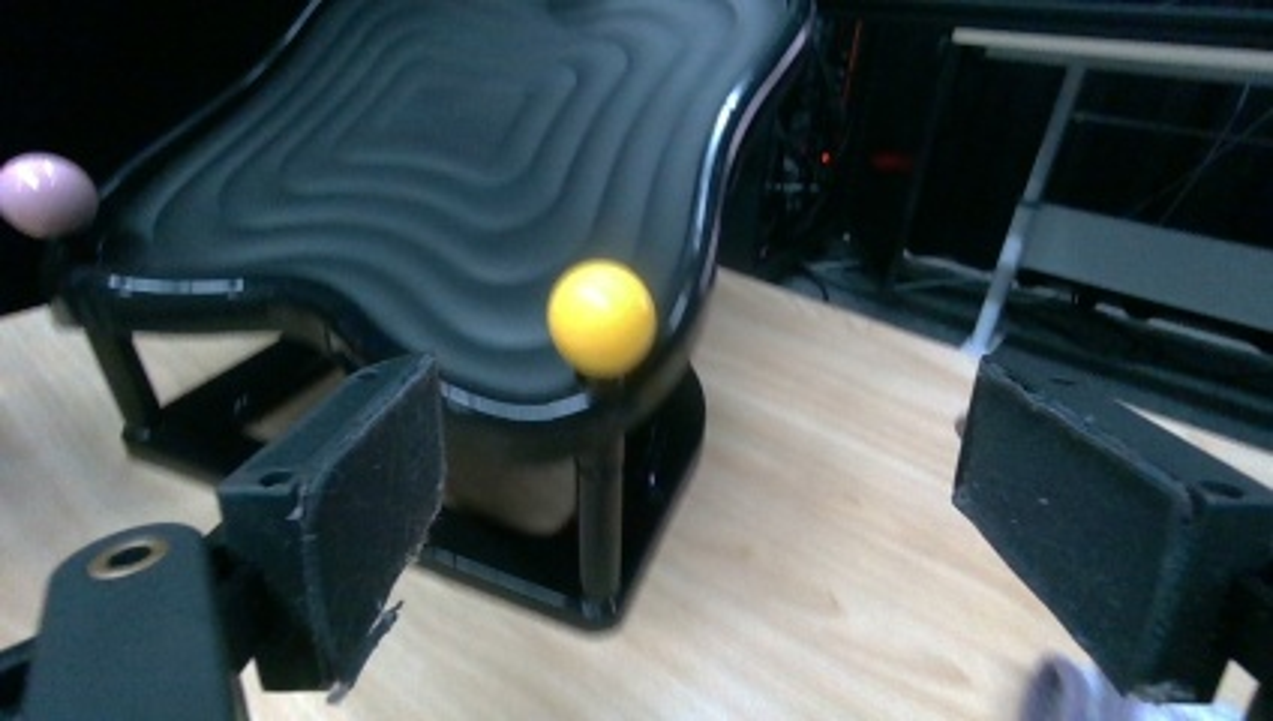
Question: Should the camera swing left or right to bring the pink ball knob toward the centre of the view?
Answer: left

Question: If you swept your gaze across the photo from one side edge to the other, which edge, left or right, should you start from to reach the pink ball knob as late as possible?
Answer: right

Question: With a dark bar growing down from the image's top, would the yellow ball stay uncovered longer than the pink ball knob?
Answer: yes

